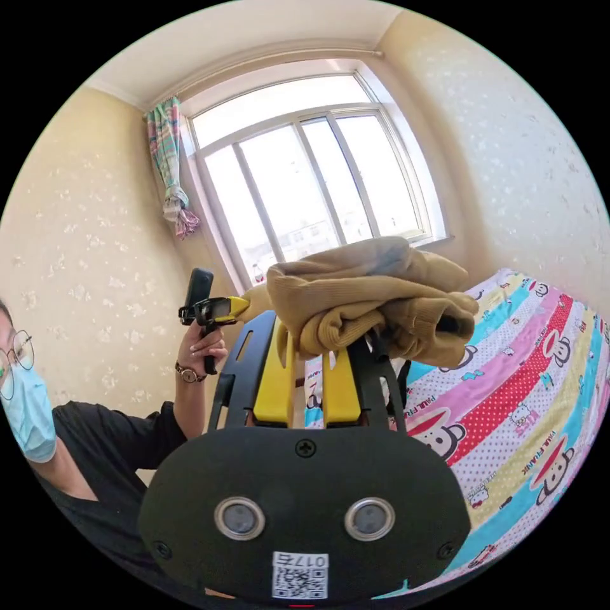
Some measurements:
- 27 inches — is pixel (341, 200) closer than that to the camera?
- nope
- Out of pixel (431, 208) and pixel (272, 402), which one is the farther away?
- pixel (431, 208)
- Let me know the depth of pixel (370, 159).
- 39.6 inches
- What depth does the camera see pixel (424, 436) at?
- 12.2 inches
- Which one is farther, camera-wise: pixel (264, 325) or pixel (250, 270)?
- pixel (250, 270)
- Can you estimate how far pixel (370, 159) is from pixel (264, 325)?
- 61.7 inches
